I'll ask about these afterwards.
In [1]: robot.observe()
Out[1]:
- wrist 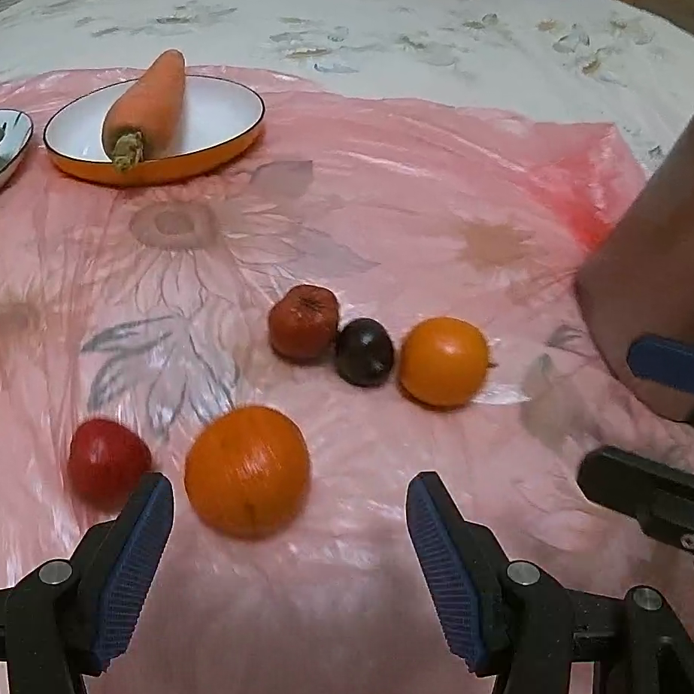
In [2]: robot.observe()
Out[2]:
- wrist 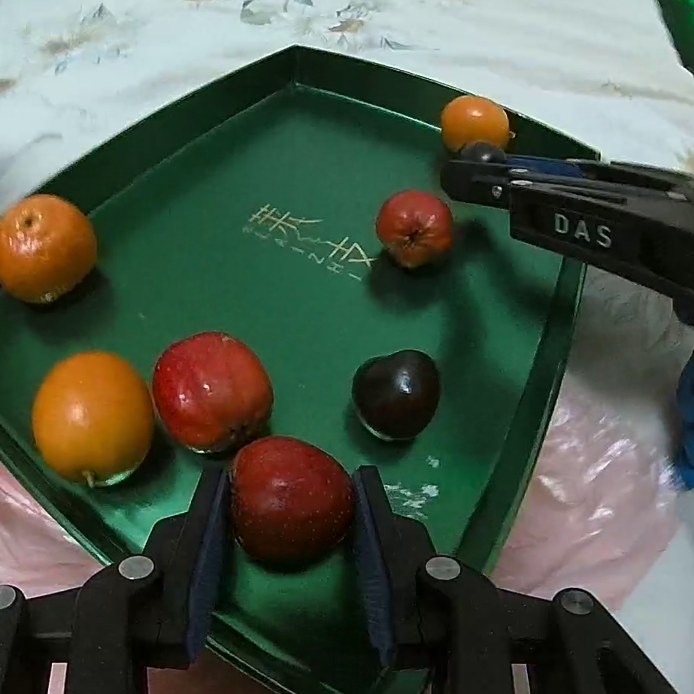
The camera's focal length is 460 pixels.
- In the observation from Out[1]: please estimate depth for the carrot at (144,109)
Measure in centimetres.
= 25.5
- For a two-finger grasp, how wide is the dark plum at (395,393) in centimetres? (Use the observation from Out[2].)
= 2.6
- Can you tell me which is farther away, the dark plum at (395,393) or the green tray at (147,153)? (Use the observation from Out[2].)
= green tray
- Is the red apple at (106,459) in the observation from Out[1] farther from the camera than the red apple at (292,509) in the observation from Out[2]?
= yes
